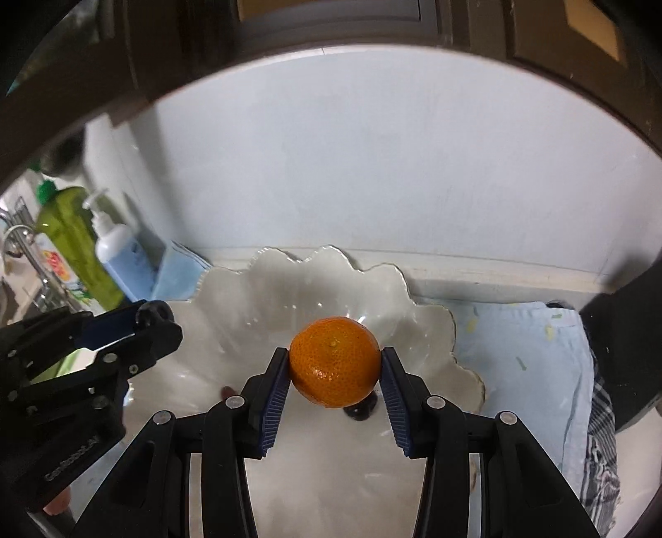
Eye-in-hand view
Question: Is the light blue cloth seen at (529, 352) more remote from the camera than the orange mandarin seen at (334, 361)? Answer in JSON.
Answer: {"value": true}

Question: Guess how far point (364, 351) is from the lens. Measure in inches. No need to be exact. Answer in JSON.
Answer: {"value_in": 4}

Question: In terms of depth, which comes first from the camera: point (132, 220) or point (416, 332)? Answer in JSON.
Answer: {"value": "point (416, 332)"}

